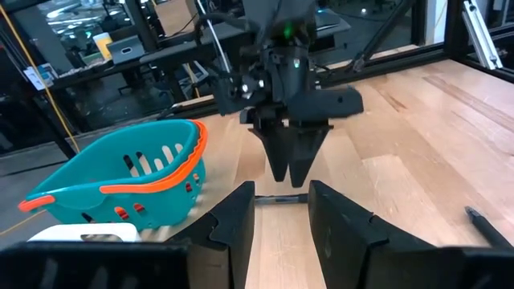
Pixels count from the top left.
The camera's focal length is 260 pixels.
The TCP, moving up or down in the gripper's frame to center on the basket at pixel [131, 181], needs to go 7.8 cm down.
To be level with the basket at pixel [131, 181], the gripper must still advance 15.9 cm.
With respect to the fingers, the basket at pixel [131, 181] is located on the left.
